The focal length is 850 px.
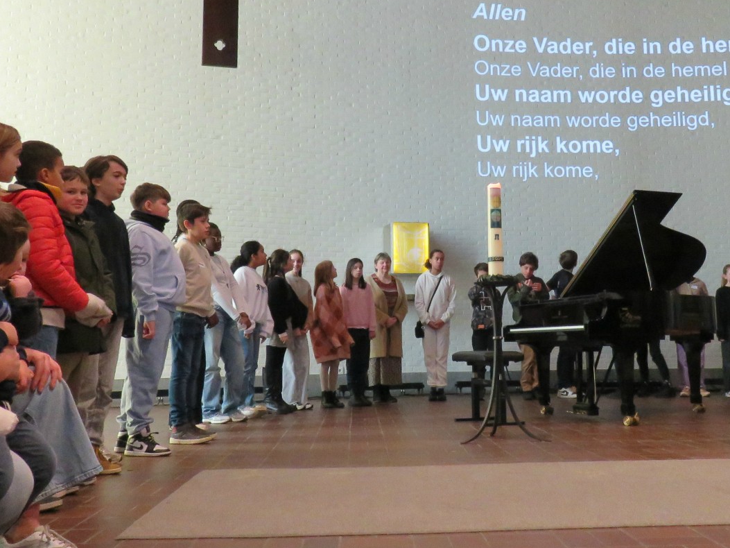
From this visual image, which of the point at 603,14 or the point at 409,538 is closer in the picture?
the point at 409,538

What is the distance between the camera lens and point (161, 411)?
749 centimetres

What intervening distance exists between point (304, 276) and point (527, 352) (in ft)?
8.04

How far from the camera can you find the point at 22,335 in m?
2.18

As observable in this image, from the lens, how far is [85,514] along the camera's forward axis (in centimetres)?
294

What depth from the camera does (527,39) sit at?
880 cm

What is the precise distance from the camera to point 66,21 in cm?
849

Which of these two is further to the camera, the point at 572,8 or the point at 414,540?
the point at 572,8

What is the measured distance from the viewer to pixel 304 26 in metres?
8.88

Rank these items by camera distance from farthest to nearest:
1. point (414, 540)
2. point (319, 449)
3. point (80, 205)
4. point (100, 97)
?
1. point (100, 97)
2. point (319, 449)
3. point (80, 205)
4. point (414, 540)

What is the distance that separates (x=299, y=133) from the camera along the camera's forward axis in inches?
346

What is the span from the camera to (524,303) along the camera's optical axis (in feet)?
18.3

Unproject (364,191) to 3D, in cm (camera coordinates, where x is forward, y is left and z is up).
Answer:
(885, 0, 86)

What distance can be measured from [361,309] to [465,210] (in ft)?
6.04

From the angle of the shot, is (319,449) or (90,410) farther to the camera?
(319,449)

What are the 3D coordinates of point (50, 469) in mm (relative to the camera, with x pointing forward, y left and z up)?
(2093, 746, -465)

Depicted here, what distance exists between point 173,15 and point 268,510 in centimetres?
685

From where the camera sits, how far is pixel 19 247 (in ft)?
5.99

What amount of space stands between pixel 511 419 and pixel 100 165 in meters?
3.64

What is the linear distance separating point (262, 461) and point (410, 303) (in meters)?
4.70

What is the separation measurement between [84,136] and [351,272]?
2995 mm

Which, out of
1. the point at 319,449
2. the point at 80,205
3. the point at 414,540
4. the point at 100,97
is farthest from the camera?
the point at 100,97

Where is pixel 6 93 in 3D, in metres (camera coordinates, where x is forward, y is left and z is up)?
(8.33, 3.41, 1.72)
